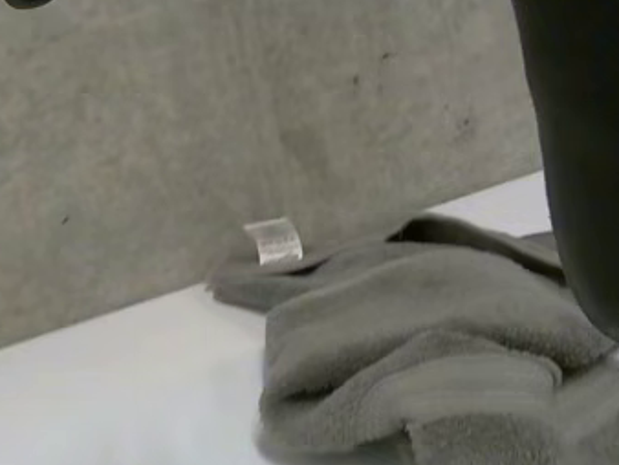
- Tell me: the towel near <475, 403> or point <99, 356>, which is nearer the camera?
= towel near <475, 403>
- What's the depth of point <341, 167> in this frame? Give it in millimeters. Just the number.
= 737
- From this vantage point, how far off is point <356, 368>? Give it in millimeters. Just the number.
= 420
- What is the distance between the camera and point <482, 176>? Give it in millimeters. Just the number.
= 797
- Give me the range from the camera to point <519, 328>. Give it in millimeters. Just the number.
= 416
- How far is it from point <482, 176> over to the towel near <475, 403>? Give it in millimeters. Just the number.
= 461
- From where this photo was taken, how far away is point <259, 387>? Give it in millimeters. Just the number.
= 516
